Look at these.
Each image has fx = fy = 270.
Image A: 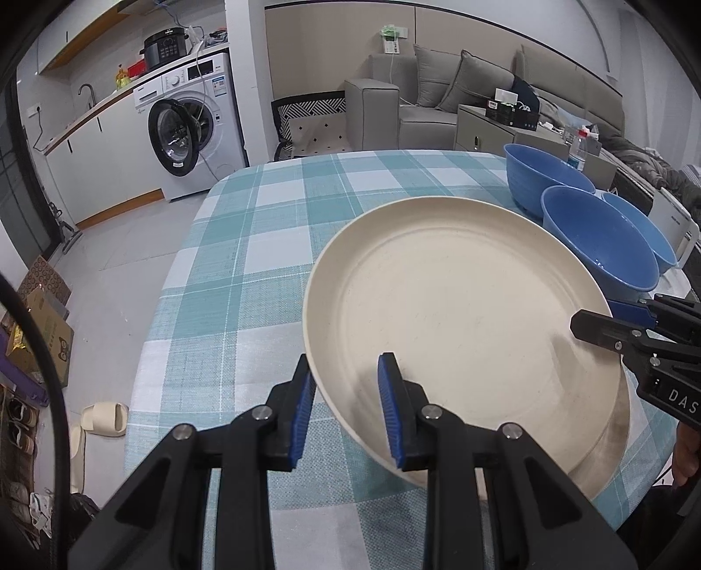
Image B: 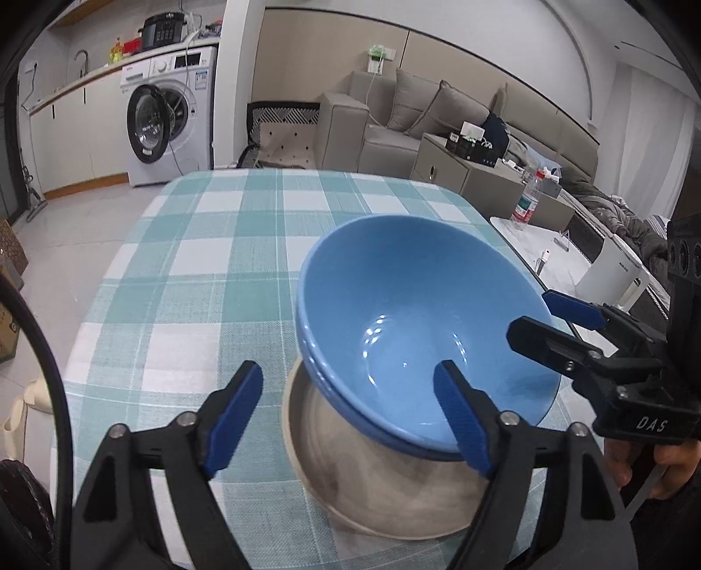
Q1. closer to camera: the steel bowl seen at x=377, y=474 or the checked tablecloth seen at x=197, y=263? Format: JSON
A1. {"estimate": "steel bowl"}

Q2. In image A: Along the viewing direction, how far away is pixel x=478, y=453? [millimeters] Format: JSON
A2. {"estimate_mm": 61}

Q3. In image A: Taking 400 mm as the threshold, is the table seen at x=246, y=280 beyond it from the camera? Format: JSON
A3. {"estimate": false}

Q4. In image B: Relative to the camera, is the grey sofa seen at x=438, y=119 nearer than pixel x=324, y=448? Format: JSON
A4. {"estimate": false}

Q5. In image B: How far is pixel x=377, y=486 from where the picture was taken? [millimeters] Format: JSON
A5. {"estimate_mm": 156}

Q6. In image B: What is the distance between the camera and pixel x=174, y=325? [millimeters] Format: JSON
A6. {"estimate_mm": 230}

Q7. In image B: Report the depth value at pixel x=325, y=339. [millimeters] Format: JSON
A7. {"estimate_mm": 153}

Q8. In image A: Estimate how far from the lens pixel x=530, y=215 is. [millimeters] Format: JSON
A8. {"estimate_mm": 344}

